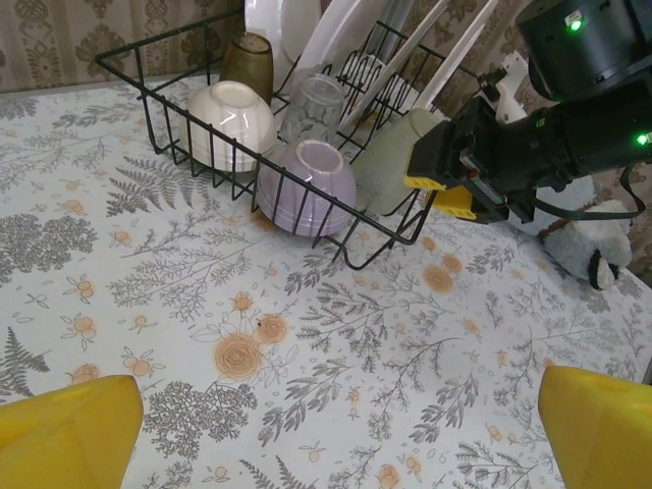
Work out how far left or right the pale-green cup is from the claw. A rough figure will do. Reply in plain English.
3 inches right or so.

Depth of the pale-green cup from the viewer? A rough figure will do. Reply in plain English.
It's about 19 inches away.

